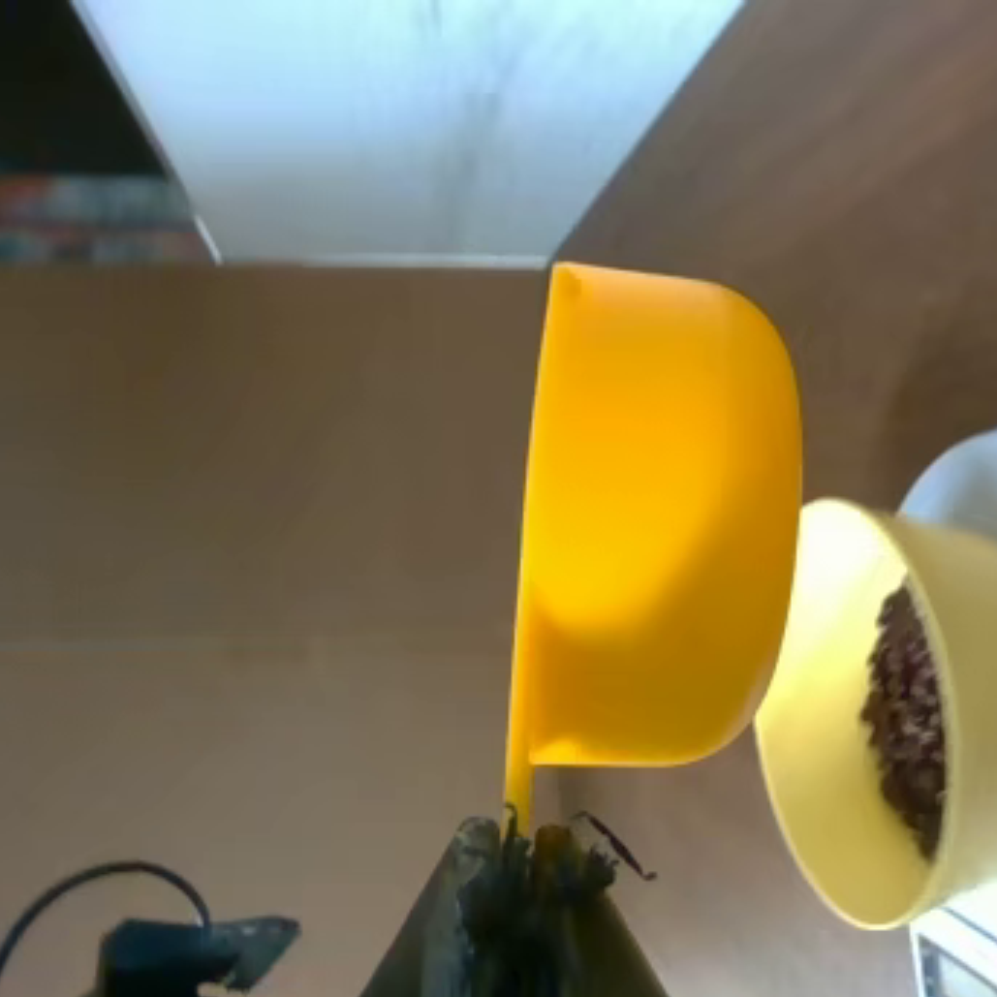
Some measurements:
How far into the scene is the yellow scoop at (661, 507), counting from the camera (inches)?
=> Somewhere near 3.7 in.
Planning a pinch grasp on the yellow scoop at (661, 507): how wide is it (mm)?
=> Close to 28 mm.
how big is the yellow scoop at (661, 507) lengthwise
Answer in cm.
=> I'd say 5.4 cm.
